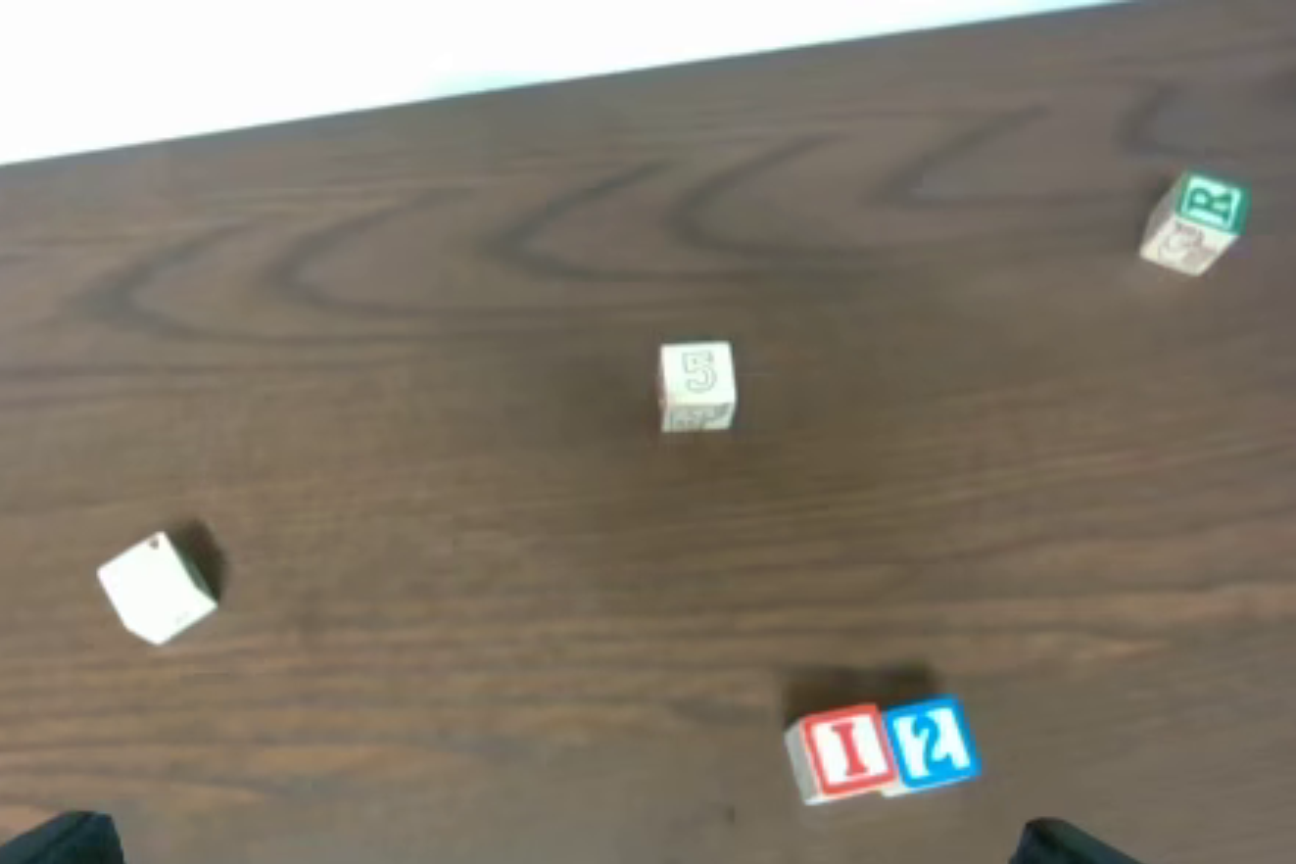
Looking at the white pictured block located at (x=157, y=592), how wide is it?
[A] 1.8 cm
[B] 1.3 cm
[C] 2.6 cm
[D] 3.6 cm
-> D
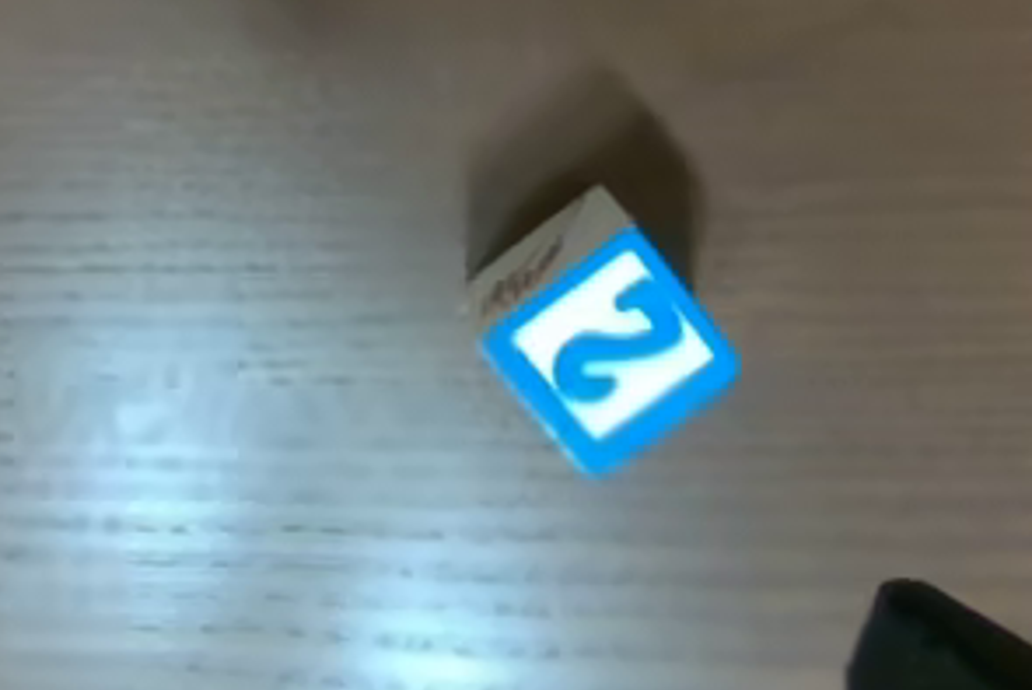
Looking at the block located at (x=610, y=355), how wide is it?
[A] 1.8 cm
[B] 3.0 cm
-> B
